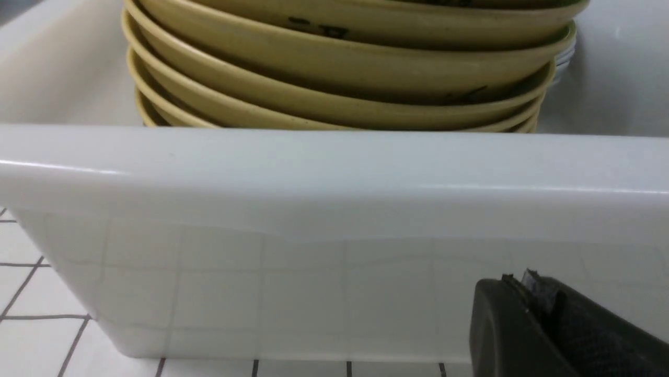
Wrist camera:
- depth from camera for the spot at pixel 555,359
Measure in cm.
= 8.2
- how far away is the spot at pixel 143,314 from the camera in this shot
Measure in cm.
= 20.9
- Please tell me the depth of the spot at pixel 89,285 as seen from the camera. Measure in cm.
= 19.3
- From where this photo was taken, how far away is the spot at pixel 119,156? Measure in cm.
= 12.9
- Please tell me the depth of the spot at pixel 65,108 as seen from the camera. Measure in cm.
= 19.1
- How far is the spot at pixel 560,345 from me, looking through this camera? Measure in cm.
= 9.1
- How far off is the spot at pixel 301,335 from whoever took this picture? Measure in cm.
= 21.9
